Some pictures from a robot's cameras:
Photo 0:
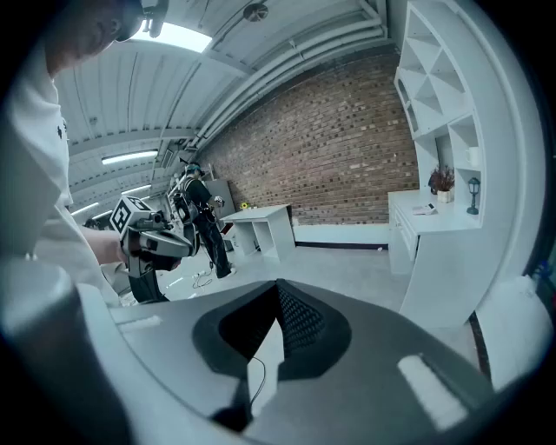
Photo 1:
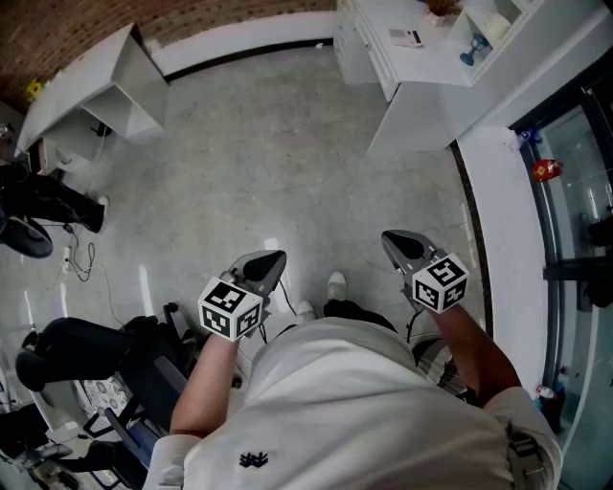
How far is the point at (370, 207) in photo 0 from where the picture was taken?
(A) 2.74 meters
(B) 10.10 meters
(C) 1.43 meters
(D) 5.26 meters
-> (C) 1.43 meters
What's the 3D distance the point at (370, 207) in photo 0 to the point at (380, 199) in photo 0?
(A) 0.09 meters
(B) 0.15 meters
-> (B) 0.15 meters
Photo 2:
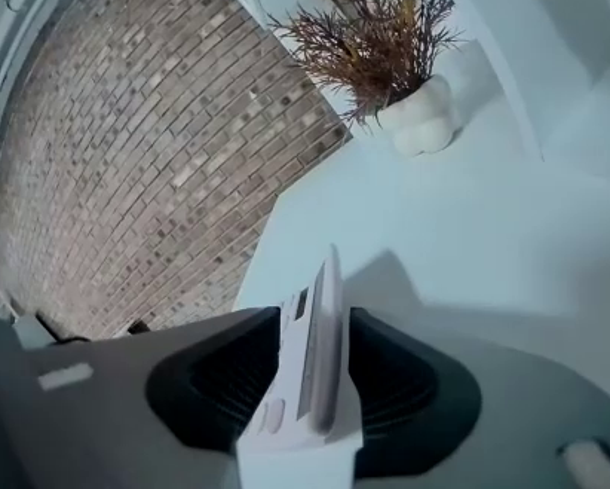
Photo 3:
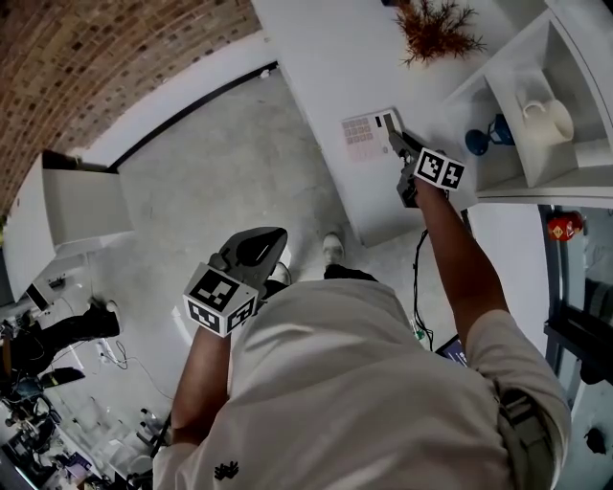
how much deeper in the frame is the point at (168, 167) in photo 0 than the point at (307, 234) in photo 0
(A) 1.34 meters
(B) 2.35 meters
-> (A) 1.34 meters
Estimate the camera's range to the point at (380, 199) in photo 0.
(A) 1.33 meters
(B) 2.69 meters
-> (A) 1.33 meters
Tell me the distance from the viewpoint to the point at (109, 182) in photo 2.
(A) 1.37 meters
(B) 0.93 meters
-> (B) 0.93 meters
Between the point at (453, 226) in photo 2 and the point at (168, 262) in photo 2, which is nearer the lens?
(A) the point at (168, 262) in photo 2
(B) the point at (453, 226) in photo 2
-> (B) the point at (453, 226) in photo 2
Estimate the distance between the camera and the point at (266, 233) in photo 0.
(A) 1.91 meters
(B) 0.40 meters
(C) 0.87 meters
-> (A) 1.91 meters
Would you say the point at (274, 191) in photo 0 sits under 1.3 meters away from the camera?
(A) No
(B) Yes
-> (A) No
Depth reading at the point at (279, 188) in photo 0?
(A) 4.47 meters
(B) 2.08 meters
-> (B) 2.08 meters
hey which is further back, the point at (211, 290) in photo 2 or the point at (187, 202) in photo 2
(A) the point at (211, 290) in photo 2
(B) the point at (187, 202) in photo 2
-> (A) the point at (211, 290) in photo 2
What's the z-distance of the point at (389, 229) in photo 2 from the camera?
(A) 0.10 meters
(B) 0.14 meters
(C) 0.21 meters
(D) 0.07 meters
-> (C) 0.21 meters
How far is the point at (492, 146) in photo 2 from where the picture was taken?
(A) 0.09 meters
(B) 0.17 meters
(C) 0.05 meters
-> (B) 0.17 meters
